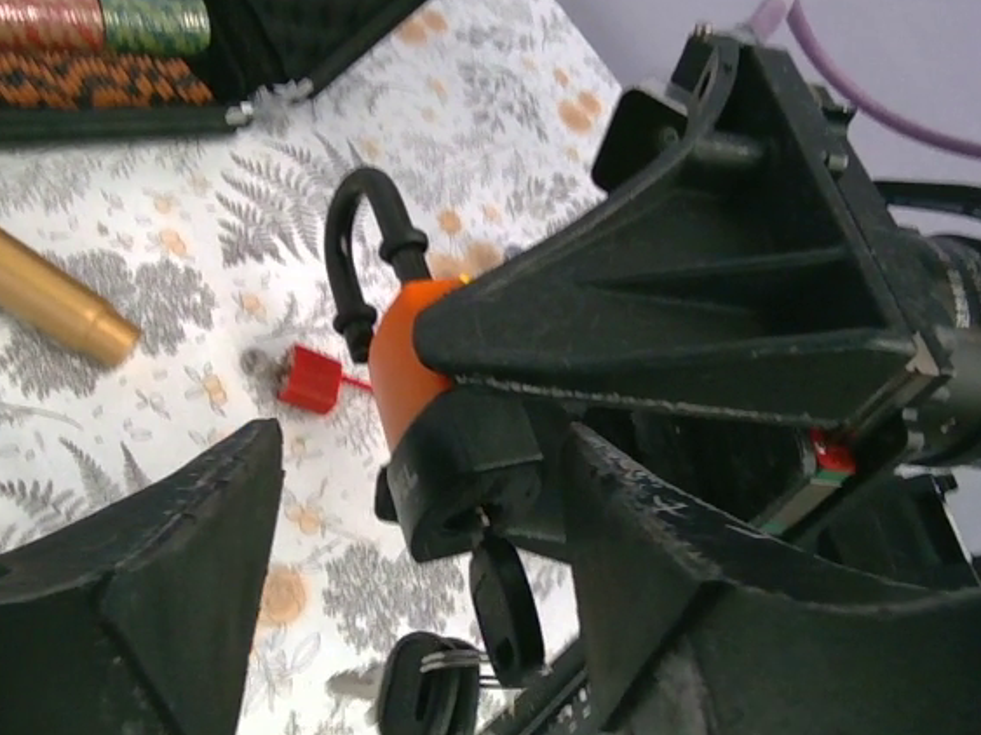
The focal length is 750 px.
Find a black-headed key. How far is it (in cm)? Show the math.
Location: (504, 606)
Edge pixels: (485, 534), (524, 682)
Span in pixels = √((524 - 485)² + (682 - 534)²) = 153 px
Actual span ≈ 2.5 cm
Depth = focal length · actual span / span in pixels = 750 · 2.5 / 153 = 12.3 cm
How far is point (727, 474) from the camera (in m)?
0.171
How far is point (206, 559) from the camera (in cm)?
9.7
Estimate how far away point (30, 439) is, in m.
0.353
